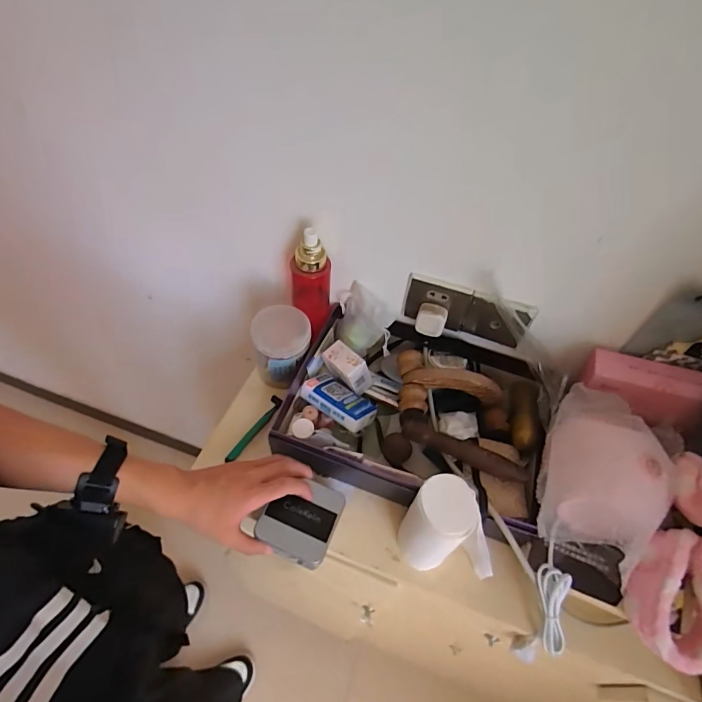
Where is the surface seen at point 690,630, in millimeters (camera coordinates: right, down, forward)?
(345, 284, 440)

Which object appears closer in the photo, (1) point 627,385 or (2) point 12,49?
(1) point 627,385

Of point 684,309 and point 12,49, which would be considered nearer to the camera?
point 684,309

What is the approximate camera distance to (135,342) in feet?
4.277

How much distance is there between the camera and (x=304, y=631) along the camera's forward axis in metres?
1.449

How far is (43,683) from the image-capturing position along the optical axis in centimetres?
30.7

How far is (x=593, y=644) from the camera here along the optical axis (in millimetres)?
532

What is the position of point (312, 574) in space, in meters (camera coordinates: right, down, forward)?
(-0.113, 0.657, 1.274)

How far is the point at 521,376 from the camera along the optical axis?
679mm

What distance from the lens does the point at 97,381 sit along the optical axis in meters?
1.361

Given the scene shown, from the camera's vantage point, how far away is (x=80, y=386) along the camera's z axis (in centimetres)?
136.3

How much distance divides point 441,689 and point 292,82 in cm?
157.7

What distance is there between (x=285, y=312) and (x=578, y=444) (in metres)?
0.409

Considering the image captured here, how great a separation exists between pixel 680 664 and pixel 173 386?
1317 millimetres

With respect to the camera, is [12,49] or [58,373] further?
[58,373]

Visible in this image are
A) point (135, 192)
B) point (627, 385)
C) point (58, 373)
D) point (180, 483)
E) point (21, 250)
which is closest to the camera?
point (180, 483)

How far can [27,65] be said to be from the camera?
758 millimetres

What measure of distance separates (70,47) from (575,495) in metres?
0.969

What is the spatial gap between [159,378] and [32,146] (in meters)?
0.693

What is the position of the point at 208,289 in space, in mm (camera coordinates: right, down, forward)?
(-380, -164, 1150)

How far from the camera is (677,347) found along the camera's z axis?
1.771 feet

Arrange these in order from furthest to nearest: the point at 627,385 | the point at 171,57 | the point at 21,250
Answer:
the point at 21,250 → the point at 171,57 → the point at 627,385

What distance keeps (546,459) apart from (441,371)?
0.541ft
